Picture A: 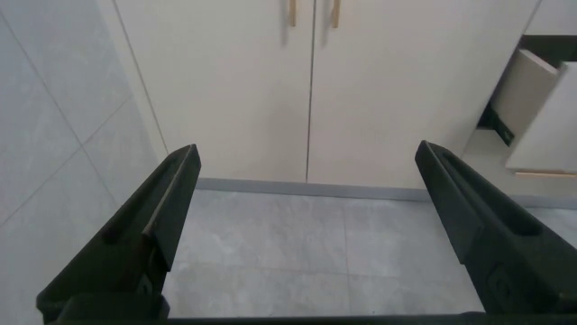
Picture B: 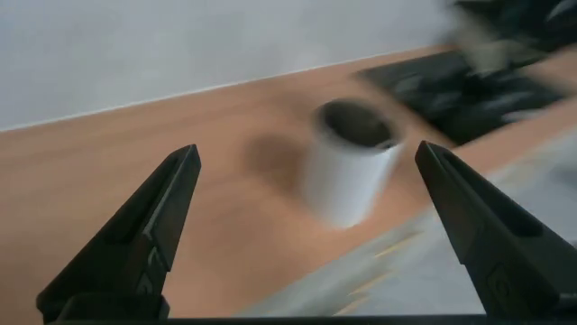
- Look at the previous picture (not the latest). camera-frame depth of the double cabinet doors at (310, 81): 27.1 in
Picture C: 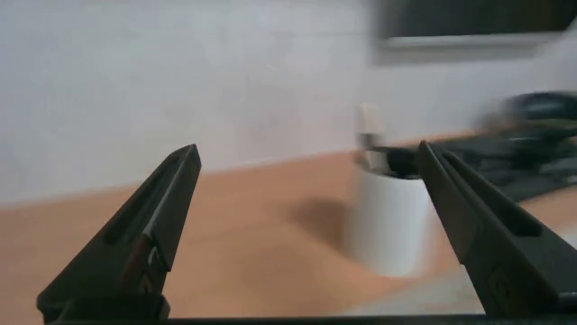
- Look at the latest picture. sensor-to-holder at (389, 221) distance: 20.4 in
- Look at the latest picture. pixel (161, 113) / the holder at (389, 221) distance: 25.9 in
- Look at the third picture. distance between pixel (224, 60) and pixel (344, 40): 15.5 in
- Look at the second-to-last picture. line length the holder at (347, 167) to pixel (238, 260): 9.6 in
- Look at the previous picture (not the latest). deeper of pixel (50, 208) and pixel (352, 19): pixel (352, 19)
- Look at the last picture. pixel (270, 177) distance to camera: 34.2 in
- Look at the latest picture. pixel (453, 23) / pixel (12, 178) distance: 54.8 in
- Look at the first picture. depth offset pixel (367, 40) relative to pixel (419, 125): -5.4 in
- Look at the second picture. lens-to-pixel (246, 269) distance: 19.5 in
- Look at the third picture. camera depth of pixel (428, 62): 44.0 in
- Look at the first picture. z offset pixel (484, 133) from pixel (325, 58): 4.0 in
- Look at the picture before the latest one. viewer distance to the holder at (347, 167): 18.5 in
